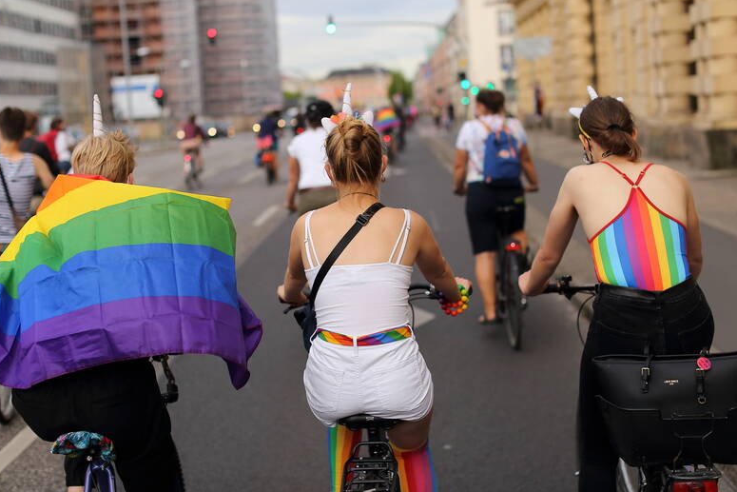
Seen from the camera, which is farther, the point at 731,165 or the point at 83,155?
the point at 731,165

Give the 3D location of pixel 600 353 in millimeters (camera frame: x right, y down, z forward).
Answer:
(751, 348, 3391)

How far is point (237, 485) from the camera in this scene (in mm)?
5019

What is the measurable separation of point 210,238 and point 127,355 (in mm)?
443

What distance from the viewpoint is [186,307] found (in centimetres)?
303

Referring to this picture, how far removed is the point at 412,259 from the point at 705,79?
20.2 meters

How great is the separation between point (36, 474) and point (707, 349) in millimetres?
3512

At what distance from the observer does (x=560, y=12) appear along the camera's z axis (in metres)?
44.0

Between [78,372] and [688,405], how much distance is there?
1780 millimetres

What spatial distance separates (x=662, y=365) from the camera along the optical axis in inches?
122

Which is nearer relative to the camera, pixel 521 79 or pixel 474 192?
pixel 474 192

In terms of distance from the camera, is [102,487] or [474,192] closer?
[102,487]

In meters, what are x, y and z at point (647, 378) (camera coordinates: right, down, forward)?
(0.82, 0.39, 3.08)

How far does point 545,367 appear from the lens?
7.16 m

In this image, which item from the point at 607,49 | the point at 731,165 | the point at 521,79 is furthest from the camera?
the point at 521,79

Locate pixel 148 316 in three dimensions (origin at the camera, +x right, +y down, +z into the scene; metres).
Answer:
(-0.62, 0.20, 2.98)

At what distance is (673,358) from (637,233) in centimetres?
44

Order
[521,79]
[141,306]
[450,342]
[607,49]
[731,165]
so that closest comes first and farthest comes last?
[141,306], [450,342], [731,165], [607,49], [521,79]

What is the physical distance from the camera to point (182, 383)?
708 centimetres

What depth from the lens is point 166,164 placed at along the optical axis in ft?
135

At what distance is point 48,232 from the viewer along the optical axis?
3093 mm

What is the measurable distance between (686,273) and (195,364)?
491cm

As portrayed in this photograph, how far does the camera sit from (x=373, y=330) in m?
3.24
